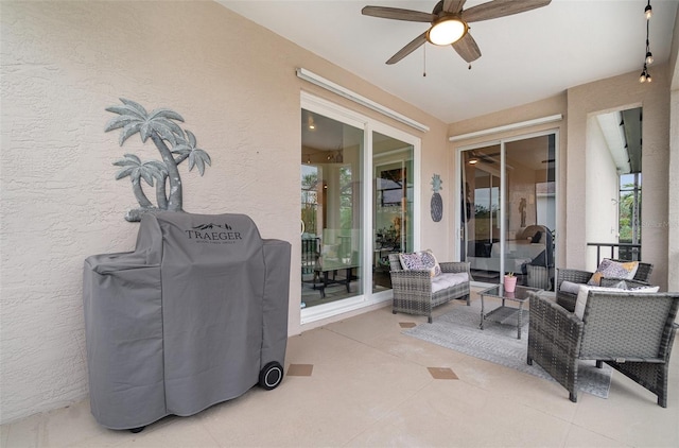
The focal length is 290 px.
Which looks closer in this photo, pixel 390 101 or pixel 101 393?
pixel 101 393

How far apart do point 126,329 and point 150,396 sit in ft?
1.34

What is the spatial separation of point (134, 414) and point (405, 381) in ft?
5.75

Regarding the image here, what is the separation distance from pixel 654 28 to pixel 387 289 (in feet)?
13.6

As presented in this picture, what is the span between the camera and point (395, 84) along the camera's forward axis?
4.18 metres

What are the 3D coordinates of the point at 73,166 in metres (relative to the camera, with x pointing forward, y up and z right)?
(1.97, 0.39, -1.79)

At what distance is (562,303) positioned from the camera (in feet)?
11.5

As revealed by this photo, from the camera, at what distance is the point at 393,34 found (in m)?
3.05

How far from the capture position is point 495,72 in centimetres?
381

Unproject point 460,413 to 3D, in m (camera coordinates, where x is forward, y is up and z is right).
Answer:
(1.85, -1.20, 0.77)

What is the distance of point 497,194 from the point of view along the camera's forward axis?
5.32 m

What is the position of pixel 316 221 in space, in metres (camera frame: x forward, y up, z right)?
(3.72, 0.03, -0.29)

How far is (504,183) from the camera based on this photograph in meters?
5.21

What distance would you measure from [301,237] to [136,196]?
1.64 m

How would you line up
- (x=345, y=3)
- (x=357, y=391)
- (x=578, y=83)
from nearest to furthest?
(x=357, y=391)
(x=345, y=3)
(x=578, y=83)

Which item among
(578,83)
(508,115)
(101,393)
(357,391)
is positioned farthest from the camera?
(508,115)

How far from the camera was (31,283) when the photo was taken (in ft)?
6.01

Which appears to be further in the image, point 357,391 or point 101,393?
point 357,391

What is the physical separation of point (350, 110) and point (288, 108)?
1.04m

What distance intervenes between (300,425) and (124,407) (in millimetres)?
967

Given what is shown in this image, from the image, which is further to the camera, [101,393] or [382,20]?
[382,20]

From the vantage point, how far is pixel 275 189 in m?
3.03

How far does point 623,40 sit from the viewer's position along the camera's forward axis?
3.15m
